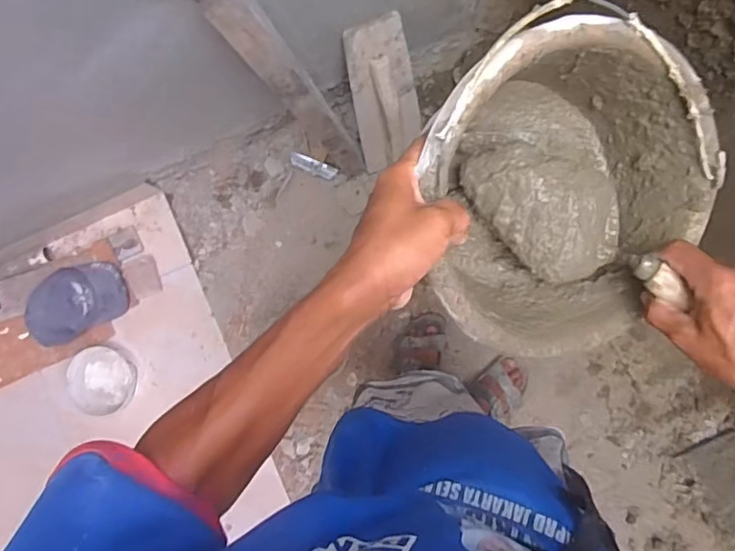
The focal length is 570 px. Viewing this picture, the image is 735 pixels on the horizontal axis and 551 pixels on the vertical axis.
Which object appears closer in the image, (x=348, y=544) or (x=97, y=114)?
(x=348, y=544)

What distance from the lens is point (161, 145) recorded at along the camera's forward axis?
1.278 meters

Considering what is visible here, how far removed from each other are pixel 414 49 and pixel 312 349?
0.894 m

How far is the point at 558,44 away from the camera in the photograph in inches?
15.03

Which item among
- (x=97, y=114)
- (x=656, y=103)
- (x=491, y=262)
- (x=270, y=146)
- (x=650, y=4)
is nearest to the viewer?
(x=656, y=103)

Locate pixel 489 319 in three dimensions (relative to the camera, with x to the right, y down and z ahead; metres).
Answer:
(0.097, 0.035, 0.454)

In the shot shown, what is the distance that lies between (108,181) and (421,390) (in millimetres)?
925

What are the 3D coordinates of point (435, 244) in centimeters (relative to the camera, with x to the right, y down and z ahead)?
(4.3, -2.0, 35.7)

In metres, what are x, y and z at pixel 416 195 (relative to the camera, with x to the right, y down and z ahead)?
(0.033, -0.054, 0.381)

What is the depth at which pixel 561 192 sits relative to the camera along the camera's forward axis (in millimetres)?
456

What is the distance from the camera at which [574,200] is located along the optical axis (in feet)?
1.495

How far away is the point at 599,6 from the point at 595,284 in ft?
0.754

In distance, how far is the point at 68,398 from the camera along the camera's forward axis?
138.7 centimetres

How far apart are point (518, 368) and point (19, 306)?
3.950ft

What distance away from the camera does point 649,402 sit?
131.0cm

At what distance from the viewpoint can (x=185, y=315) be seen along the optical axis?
4.645 feet

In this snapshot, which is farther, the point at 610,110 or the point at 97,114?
the point at 97,114

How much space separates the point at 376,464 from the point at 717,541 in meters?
1.118

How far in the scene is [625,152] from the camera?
0.496 m

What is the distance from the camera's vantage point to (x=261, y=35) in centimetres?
70.5

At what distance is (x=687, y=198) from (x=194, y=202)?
46.66 inches

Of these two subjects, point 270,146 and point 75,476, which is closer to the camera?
point 75,476

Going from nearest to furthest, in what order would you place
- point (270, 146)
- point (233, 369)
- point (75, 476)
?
point (75, 476), point (233, 369), point (270, 146)
